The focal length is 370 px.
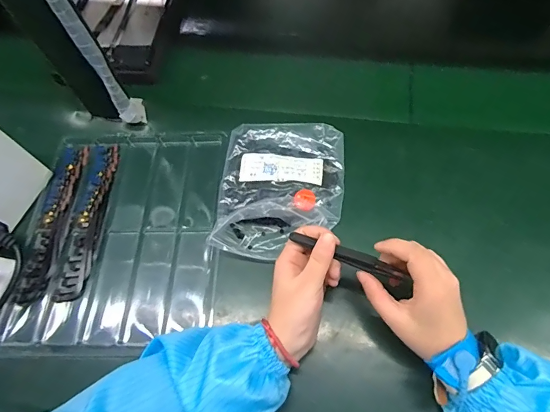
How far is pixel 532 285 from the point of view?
0.38m

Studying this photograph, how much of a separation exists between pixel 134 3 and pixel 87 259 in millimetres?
427

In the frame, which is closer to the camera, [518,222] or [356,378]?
[356,378]

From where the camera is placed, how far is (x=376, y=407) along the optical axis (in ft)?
1.12

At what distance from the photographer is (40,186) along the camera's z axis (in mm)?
472

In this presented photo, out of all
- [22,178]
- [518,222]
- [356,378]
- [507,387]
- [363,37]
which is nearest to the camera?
[507,387]

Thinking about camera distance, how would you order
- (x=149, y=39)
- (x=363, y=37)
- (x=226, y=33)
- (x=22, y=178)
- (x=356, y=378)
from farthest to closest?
(x=363, y=37)
(x=226, y=33)
(x=149, y=39)
(x=22, y=178)
(x=356, y=378)

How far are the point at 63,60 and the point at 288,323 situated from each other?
0.38 meters

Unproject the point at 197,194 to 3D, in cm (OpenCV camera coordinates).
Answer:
(-9.3, -1.4, 45.4)

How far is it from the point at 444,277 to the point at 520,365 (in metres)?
0.11

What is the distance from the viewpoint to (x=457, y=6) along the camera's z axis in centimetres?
91.6

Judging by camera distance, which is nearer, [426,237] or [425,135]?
[426,237]

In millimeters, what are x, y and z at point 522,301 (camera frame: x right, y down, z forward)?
(258, 99, 373)

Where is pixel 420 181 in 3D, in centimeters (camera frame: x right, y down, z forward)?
(17.4, -2.9, 43.5)

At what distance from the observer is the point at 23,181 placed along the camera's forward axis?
0.45 meters

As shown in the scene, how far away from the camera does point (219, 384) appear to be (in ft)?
0.94

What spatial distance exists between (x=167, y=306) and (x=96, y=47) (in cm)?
29.0

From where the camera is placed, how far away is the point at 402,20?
0.89m

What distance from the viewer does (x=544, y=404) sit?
27.3 cm

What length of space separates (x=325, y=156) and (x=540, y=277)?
269 millimetres

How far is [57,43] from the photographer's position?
16.28 inches

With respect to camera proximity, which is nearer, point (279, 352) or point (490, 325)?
point (279, 352)

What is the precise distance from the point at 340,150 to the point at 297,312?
22.1 cm
